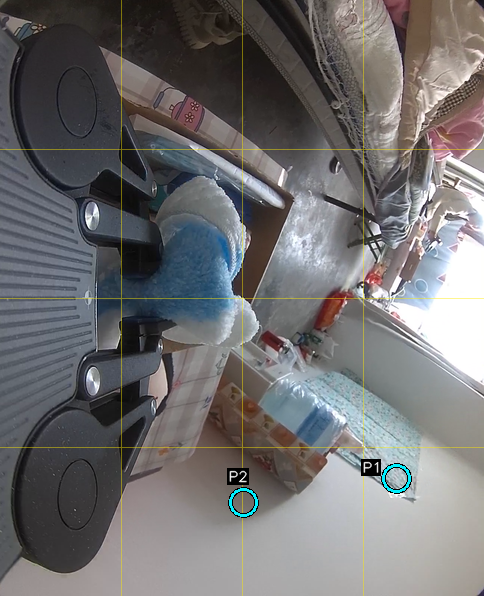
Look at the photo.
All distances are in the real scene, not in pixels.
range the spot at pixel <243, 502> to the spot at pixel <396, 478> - 102.0 cm
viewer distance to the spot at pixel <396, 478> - 117.4 cm
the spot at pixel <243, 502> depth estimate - 80.4 cm
